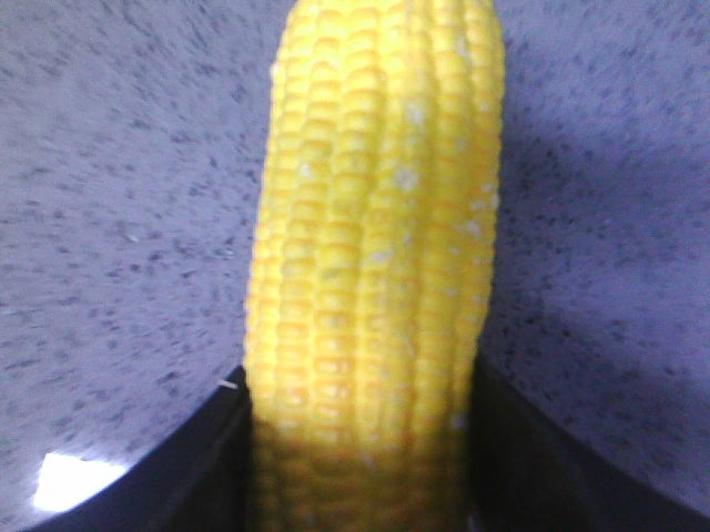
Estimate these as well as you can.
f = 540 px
Prompt: From the camera, how far is the surface at 161,510?
A) 4.3 cm B) 6.6 cm C) 1.8 cm D) 2.7 cm
Response: B) 6.6 cm

Prompt: How far does the camera sit from the surface at 188,392?
A) 23.5 cm B) 15.4 cm
Response: B) 15.4 cm

Prompt: Is the surface at 199,204 nearer than 30 cm to the camera or not?
A) No B) Yes
Response: B) Yes

Prompt: camera to the surface at 274,438 distance pls
A) 8.3 cm B) 17.0 cm
Response: A) 8.3 cm

